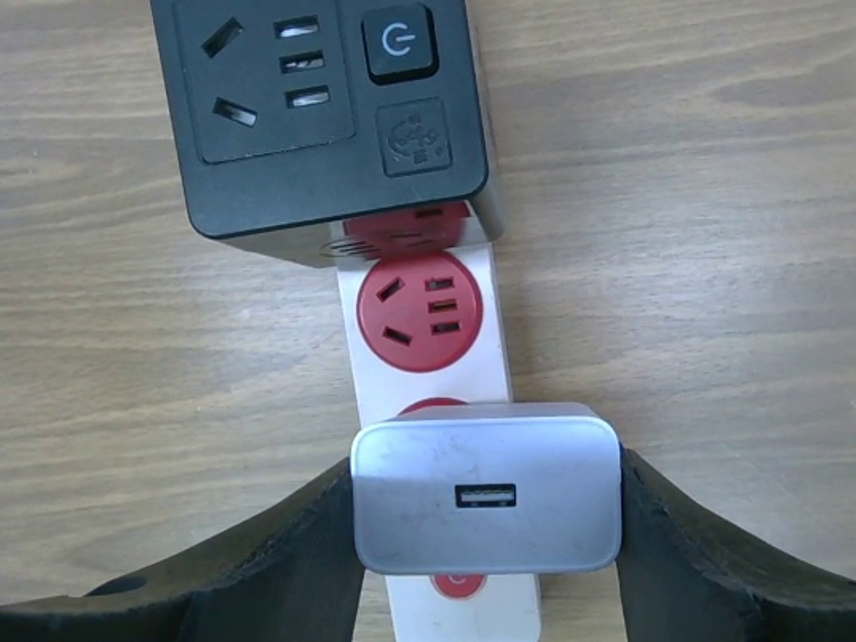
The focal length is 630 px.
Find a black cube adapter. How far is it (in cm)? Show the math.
Location: (331, 123)
Opposite edges: (176, 140), (484, 97)
Size in pixels = √((484 − 176)² + (140 − 97)²) = 311 px
True size ≈ 6.0 cm
Distance = focal length × true size ÷ size in pixels = 630 × 6.0 ÷ 311 = 12.2 cm
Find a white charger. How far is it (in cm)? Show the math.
Location: (476, 487)
Opposite edges: (353, 489), (620, 489)
Size in pixels = 620 − 353 = 267 px
True size ≈ 5.4 cm
Distance = focal length × true size ÷ size in pixels = 630 × 5.4 ÷ 267 = 12.7 cm
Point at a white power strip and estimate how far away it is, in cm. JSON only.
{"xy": [452, 620], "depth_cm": 19.4}
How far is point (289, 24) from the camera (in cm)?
11.9
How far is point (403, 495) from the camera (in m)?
0.128
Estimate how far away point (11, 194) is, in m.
0.225
